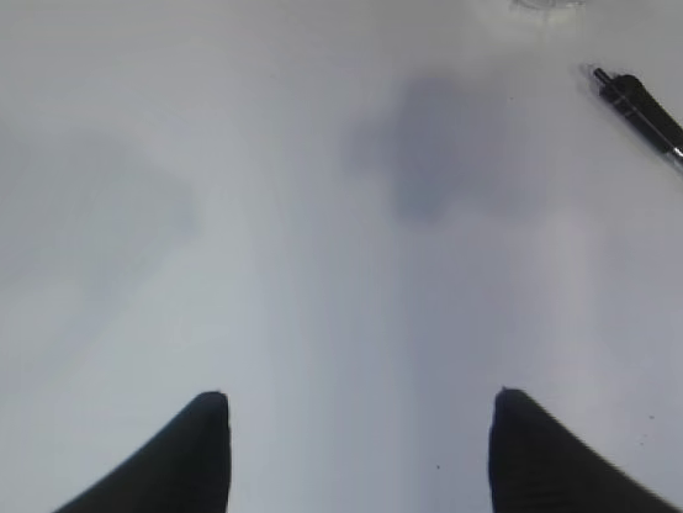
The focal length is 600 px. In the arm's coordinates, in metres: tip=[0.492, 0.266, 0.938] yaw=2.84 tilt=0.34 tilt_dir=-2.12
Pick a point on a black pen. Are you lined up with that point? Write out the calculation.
Black pen: pixel (624, 91)
Spot straight below the gripper: (326, 328)
Offset right in the image ≈ 0.136 m
Offset up in the image ≈ 0.110 m
Image right, in the arm's axes = (cos(yaw), sin(yaw)) = (cos(2.84), sin(2.84)) = (-0.955, 0.297)
Image up, in the arm's axes = (-sin(yaw), cos(yaw)) = (-0.297, -0.955)
Move = offset right × image right + offset up × image up = 0.136 × (-0.955, 0.297) + 0.110 × (-0.297, -0.955) = (-0.163, -0.065) m
Target = tip + move = (0.492, 0.266) + (-0.163, -0.065) = (0.329, 0.201) m
Length of the move = √((-0.163)² + (-0.065)²) = 0.175 m
Lined up (within 0.02 m)? 0.175 ≥ 0.02, so no
